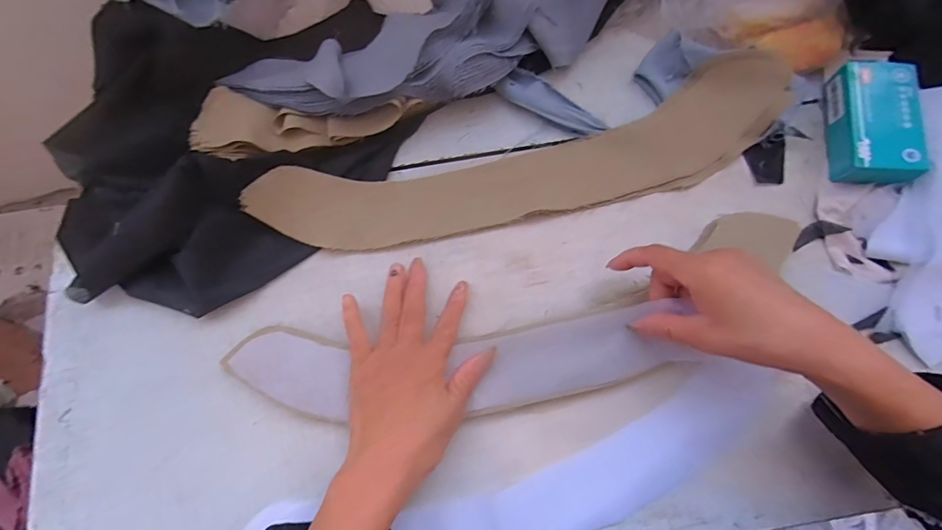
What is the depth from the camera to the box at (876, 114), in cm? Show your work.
Edge pixels: (876, 60), (876, 184)
Real size across the line of sight ≈ 10.8 cm
Size in the image = 184 - 60 = 124 px
Focal length ≈ 410 px
Depth = focal length · real size / size in the image = 410 · 10.8 / 124 = 35.7 cm
